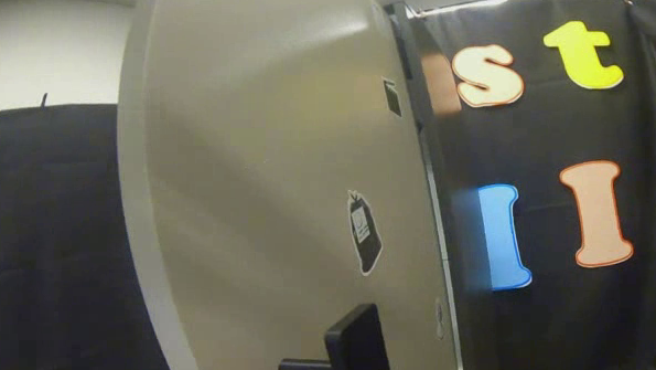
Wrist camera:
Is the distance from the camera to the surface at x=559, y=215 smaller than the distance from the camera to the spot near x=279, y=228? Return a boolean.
False
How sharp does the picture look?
The picture looks somewhat soft and slightly blurry, without crisp fine detail.
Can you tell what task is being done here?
No clear task is visible, as the view is mostly filled by a large beige-grey panel close to the camera.
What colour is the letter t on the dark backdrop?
The letter t is yellow.
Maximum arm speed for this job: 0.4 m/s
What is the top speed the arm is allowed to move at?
0.4 m/s
